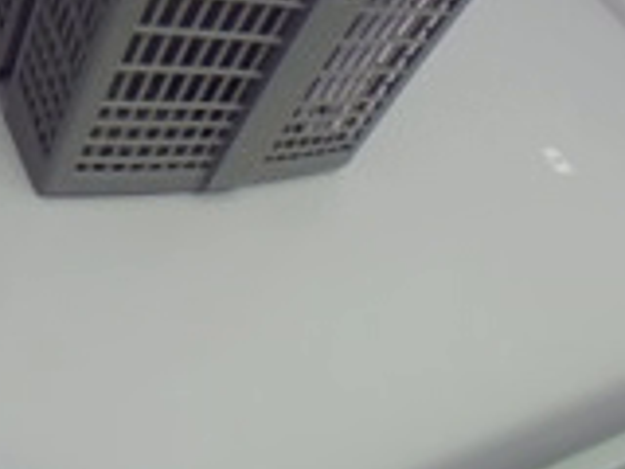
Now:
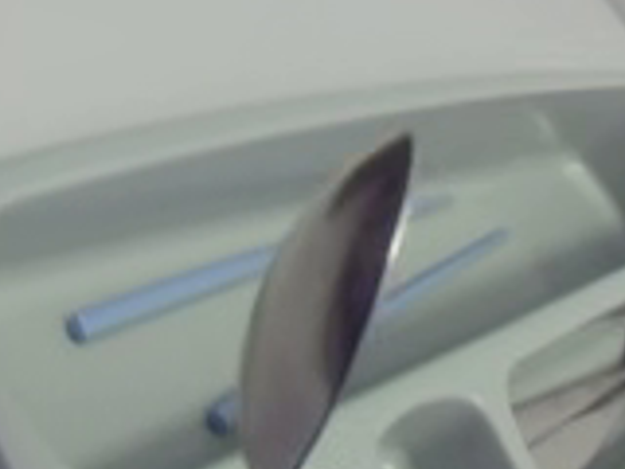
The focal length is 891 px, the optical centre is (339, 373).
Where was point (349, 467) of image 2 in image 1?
out of view
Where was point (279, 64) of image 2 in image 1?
[540, 372]
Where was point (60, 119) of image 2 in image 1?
[380, 460]
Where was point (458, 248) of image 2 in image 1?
out of view
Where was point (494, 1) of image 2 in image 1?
out of view
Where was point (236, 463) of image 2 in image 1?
out of view
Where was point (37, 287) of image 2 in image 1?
out of view
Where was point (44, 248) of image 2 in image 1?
out of view
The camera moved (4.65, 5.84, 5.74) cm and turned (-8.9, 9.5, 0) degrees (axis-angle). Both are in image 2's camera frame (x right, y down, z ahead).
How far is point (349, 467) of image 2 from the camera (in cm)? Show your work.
Same point in image 1: out of view, so can't triangulate
Depth by eye: about 20.2 cm
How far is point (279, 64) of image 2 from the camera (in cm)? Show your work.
Same point in image 1: (540, 372)
Lens distortion: too large to triangulate
Depth by eye: about 32.4 cm
